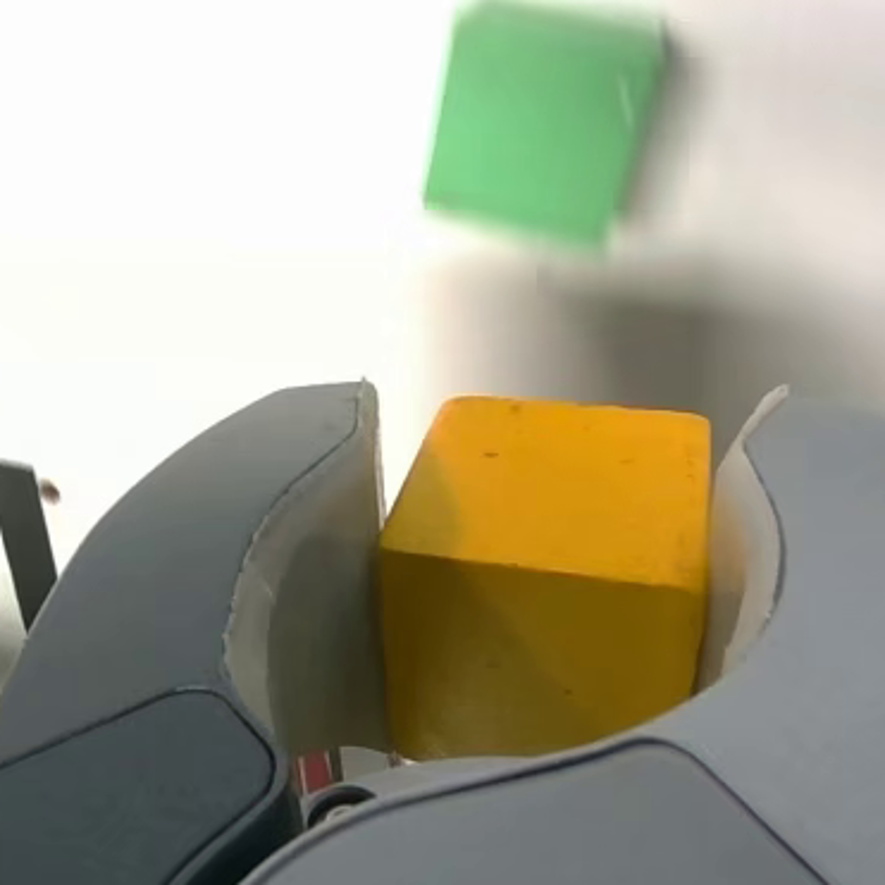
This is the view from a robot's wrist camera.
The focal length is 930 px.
The green cube at (552,89) measures 40 millimeters across.
The depth of the green cube at (552,89) is 179 millimeters.
The picture puts the yellow cube at (566,638) at a depth of 109 millimeters.
